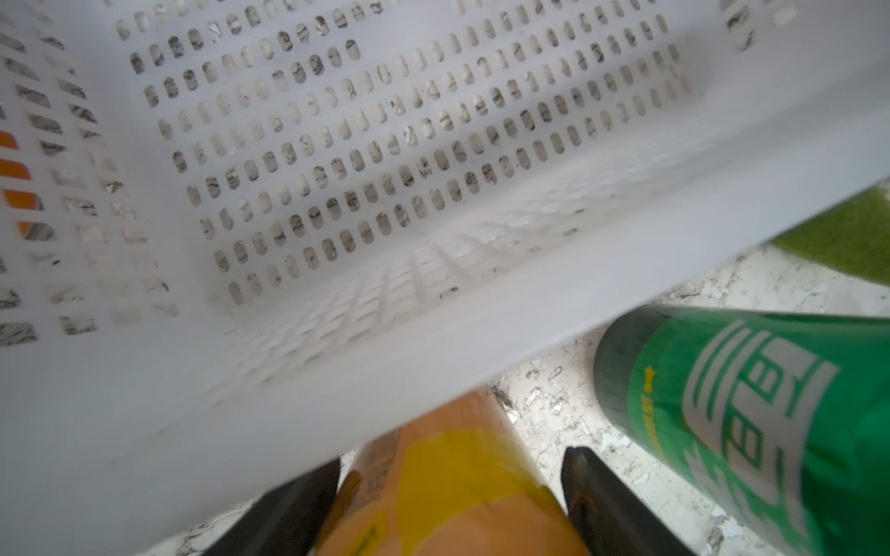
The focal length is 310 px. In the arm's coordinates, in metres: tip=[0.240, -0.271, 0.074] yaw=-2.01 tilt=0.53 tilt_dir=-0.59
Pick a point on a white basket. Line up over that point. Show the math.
White basket: pixel (492, 165)
Spot straight below the gripper: (439, 399)
Error right in the image ≈ 0.027 m
Error up in the image ≈ 0.109 m
Image right, in the arm's axes = (cos(yaw), sin(yaw)) = (cos(-2.01), sin(-2.01)) = (-0.425, -0.905)
Image up, in the arm's axes = (-sin(yaw), cos(yaw)) = (0.905, -0.425)
Move = error right * image right + error up * image up = 0.027 * (-0.425, -0.905) + 0.109 * (0.905, -0.425) = (0.087, -0.071) m
Goal = tip + move = (0.240, -0.271) + (0.087, -0.071) = (0.327, -0.342) m
Distance to move = sqrt(0.087^2 + (-0.071)^2) = 0.112 m
Lined up already (within 0.02 m)? 0.112 >= 0.02, so no
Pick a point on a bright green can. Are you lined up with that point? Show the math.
Bright green can: pixel (752, 398)
Spot straight below the gripper: (439, 399)
Error right in the image ≈ 0.077 m
Error up in the image ≈ 0.020 m
Image right, in the arm's axes = (cos(yaw), sin(yaw)) = (cos(-2.01), sin(-2.01)) = (-0.425, -0.905)
Image up, in the arm's axes = (-sin(yaw), cos(yaw)) = (0.905, -0.425)
Move = error right * image right + error up * image up = 0.077 * (-0.425, -0.905) + 0.020 * (0.905, -0.425) = (-0.015, -0.078) m
Goal = tip + move = (0.240, -0.271) + (-0.015, -0.078) = (0.225, -0.349) m
Distance to move = sqrt((-0.015)^2 + (-0.078)^2) = 0.079 m
Lined up (within 0.02 m)? 0.079 >= 0.02, so no
